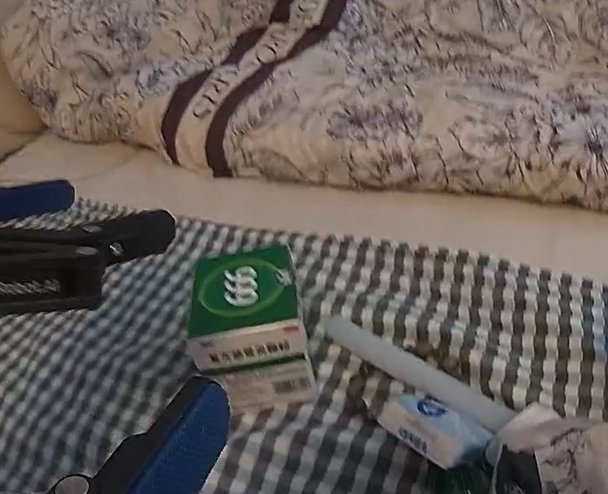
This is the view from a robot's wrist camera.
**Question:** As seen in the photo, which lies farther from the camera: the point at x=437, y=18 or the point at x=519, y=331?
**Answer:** point at x=437, y=18

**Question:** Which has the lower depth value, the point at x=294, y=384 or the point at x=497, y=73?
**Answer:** point at x=294, y=384

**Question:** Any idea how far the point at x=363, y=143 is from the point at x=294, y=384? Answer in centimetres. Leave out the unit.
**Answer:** 30.4

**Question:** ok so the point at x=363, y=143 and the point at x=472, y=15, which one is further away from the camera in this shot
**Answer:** point at x=472, y=15

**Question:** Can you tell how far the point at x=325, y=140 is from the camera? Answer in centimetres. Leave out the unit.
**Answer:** 56.5

